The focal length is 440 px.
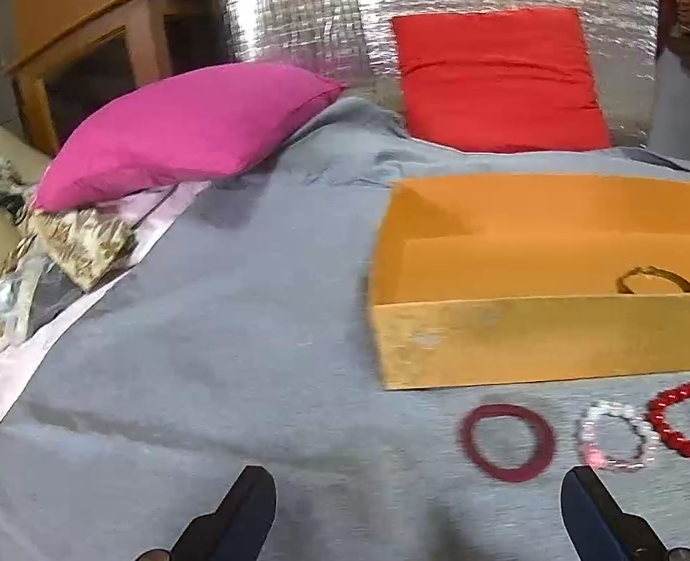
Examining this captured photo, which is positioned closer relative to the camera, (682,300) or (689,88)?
(682,300)

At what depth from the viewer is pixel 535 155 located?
623 millimetres

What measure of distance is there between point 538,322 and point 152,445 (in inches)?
9.63

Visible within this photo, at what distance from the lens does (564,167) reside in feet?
1.85

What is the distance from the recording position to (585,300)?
19.9 centimetres

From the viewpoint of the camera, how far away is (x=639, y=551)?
5.7 cm

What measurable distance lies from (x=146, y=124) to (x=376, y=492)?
48.4 centimetres

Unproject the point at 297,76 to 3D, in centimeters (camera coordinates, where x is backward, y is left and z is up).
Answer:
(-63.0, 8.3, 31.8)

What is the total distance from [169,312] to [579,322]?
34.1 cm

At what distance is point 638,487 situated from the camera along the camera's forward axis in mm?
159

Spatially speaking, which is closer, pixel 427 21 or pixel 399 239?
pixel 399 239

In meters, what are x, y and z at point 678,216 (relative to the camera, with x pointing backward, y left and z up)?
(-0.341, -0.324, 0.080)

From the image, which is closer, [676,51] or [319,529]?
[319,529]

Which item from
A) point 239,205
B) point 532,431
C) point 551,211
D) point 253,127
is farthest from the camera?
point 239,205

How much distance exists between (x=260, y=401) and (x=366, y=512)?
0.357 feet

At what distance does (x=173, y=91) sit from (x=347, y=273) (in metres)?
0.38

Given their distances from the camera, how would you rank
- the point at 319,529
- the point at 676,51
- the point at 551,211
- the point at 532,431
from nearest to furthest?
1. the point at 319,529
2. the point at 532,431
3. the point at 551,211
4. the point at 676,51

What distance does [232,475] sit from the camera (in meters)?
0.22

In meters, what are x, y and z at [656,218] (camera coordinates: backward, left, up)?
(-0.349, -0.298, 0.074)

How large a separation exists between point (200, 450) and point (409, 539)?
137 millimetres

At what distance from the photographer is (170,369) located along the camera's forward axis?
0.31 meters

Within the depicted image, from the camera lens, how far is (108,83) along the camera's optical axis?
81.2cm

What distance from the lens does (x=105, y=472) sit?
0.24m
